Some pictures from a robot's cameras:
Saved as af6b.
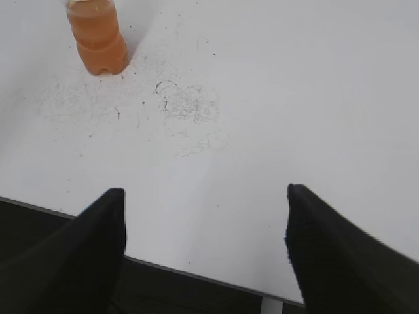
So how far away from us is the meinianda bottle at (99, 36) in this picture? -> 377 millimetres.
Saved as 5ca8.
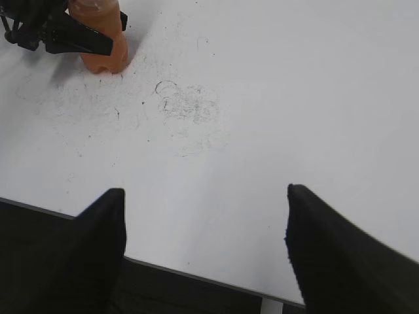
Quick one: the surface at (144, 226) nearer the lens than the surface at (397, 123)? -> Yes.
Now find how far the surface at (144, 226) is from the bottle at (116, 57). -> 221 millimetres.
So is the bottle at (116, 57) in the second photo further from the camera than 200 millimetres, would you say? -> Yes.
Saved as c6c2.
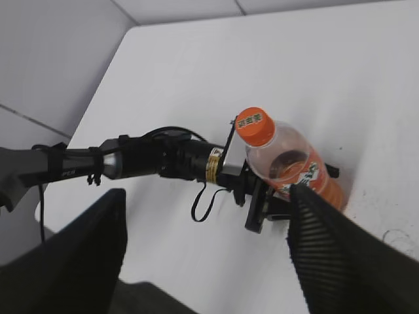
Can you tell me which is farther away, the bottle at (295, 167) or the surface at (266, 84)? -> The surface at (266, 84).
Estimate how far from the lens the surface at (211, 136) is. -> 598 millimetres.
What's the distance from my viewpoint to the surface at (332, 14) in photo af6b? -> 524 millimetres.
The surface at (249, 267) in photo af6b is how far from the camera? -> 310 millimetres.
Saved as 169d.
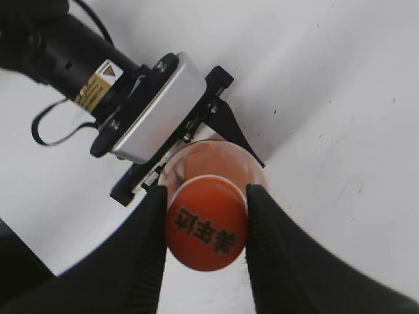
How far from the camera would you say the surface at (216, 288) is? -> 350 millimetres.
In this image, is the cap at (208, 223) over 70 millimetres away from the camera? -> Yes.
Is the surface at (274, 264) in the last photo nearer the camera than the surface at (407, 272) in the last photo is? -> Yes.
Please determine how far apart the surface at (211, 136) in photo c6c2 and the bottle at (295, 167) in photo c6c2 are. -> 318 millimetres.
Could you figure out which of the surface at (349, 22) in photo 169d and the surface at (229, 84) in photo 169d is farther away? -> The surface at (349, 22) in photo 169d.
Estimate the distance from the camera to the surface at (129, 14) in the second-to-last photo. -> 934 millimetres.
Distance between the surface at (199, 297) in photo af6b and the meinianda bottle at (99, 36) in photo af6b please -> 836 millimetres.
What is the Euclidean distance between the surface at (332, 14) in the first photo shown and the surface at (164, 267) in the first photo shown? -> 461 millimetres.
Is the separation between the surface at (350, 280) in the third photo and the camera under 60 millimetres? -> No.
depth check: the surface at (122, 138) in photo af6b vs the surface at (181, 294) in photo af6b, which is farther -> The surface at (181, 294) in photo af6b.
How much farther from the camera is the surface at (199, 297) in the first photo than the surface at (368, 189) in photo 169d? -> 635 millimetres.
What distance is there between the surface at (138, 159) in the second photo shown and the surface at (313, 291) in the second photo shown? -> 294 millimetres.
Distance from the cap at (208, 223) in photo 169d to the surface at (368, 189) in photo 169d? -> 279 millimetres.
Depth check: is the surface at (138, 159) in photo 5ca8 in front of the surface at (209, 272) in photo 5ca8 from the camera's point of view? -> No.
